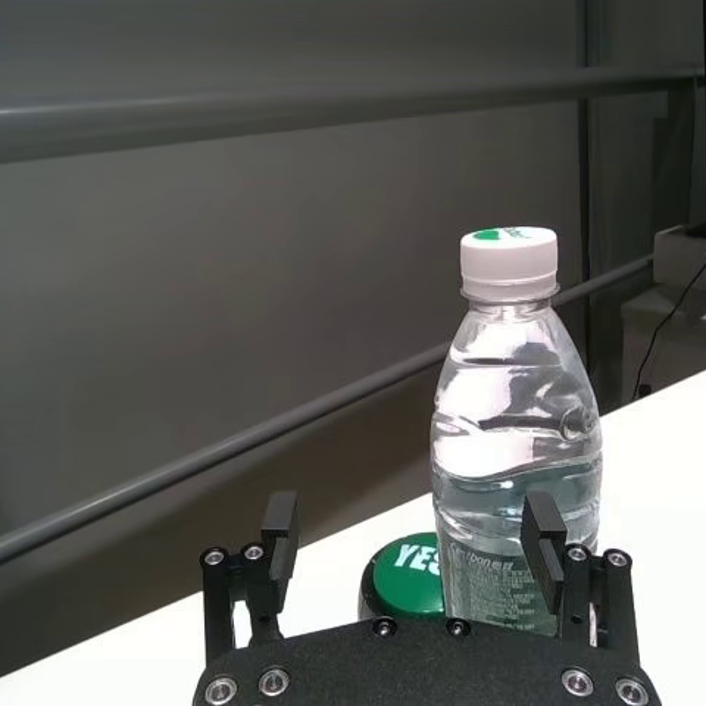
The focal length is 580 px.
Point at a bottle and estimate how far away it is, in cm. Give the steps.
Location: (514, 425)
Edges: (431, 430), (599, 430)
Apparent size = 599 - 431 = 168 px
Physical size: about 5.9 cm
Distance from the camera = focal length * physical size / apparent size = 580 * 5.9 / 168 = 20.4 cm
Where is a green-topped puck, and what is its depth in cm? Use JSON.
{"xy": [400, 577], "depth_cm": 31.2}
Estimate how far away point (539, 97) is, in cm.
80.7
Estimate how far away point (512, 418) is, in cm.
19.1
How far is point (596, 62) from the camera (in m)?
1.193
